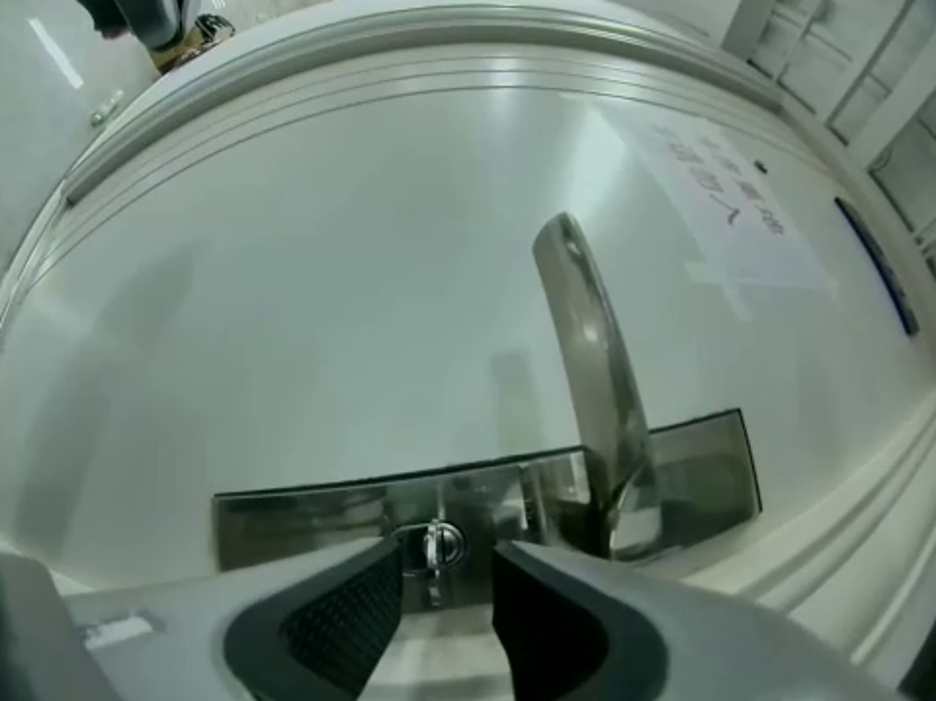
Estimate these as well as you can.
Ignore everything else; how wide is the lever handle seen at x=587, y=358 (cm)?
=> About 2.3 centimetres across.
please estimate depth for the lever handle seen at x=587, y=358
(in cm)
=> 9.6 centimetres, roughly.
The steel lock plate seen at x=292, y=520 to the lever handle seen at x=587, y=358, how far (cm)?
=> Best guess: 15.6 centimetres.
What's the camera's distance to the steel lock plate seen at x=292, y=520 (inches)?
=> About 5.3 inches from the camera.
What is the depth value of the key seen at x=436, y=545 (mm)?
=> 125 millimetres, roughly.
